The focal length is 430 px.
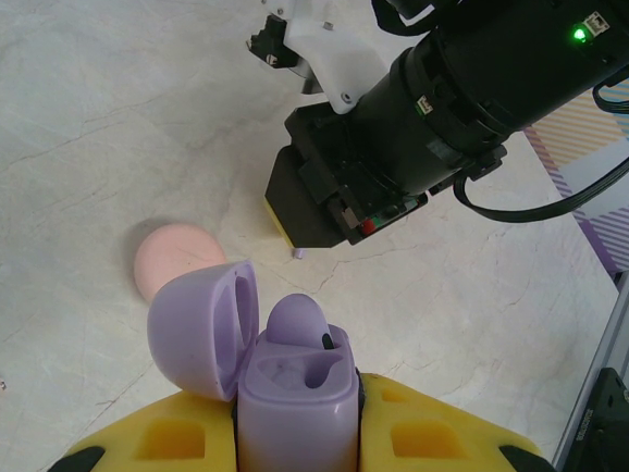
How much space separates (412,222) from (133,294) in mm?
240

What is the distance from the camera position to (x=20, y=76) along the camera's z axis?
221 millimetres

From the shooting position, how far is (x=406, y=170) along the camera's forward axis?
7.83 inches

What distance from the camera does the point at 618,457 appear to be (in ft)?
1.25

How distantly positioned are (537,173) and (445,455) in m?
0.57

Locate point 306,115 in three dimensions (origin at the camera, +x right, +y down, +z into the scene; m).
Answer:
(-0.004, -0.056, 0.198)

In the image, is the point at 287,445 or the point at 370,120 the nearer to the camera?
the point at 287,445

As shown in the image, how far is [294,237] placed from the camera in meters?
0.25

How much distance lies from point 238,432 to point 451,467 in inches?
1.22

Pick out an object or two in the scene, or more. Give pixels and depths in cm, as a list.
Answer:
- purple charging case [295, 456]: 6.1 cm
- closed pink case [176, 257]: 21.9 cm

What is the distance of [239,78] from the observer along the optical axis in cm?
31.3

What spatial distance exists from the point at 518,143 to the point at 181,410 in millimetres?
581

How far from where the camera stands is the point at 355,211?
0.646 ft

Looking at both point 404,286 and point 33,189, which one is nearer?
point 33,189

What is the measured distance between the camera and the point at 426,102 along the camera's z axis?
0.18 m

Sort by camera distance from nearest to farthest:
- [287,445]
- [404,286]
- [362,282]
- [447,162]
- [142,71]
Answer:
1. [287,445]
2. [447,162]
3. [142,71]
4. [362,282]
5. [404,286]

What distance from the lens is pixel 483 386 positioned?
352 mm

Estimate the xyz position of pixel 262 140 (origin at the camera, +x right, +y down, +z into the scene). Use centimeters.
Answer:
(-3.7, -6.8, 30.5)
